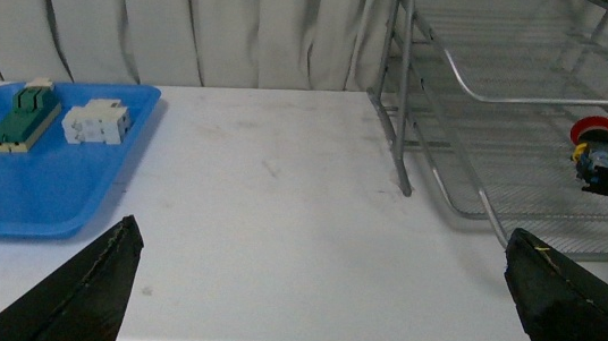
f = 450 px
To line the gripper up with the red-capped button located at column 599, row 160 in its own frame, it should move 26.9 centimeters to the right and 14.5 centimeters down.
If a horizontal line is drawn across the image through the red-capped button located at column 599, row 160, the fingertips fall below it.
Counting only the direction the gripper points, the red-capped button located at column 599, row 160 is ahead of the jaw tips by 24.1 centimeters.
